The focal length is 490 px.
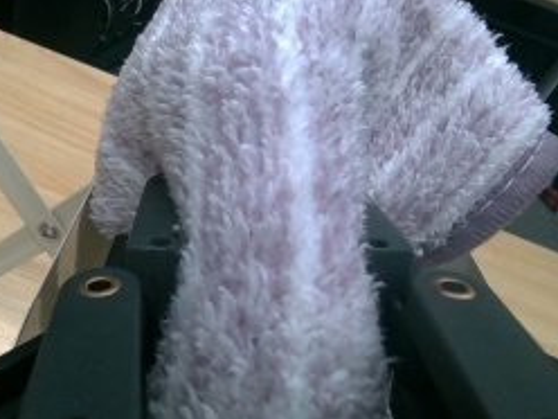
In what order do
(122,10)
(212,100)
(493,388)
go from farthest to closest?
(122,10) > (212,100) > (493,388)

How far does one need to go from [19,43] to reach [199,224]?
1.574ft

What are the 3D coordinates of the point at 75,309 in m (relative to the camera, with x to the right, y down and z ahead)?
(-0.028, 0.014, 0.065)

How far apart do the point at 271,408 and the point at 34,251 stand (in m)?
0.160

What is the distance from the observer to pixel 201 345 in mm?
70

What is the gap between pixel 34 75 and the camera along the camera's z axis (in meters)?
0.425

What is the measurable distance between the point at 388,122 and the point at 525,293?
0.386 metres

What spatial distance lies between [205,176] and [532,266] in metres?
0.468

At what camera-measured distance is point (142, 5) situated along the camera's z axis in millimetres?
1707

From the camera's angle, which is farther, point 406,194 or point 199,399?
point 406,194

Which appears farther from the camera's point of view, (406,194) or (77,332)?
(406,194)

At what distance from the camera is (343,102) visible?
0.289 ft

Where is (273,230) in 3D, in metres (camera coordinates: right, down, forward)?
(-0.001, 0.003, 0.075)

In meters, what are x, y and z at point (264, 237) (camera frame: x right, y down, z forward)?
(-0.002, 0.004, 0.075)

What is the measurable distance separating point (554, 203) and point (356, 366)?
2166 millimetres

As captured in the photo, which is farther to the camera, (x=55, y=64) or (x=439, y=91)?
(x=55, y=64)

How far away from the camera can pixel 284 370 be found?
0.067 m

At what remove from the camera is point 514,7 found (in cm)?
154.4

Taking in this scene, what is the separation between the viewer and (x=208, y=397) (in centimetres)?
6.7

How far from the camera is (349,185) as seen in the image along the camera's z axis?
0.274 ft

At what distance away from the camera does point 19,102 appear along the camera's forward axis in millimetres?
388

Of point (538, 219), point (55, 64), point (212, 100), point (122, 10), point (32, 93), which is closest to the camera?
point (212, 100)
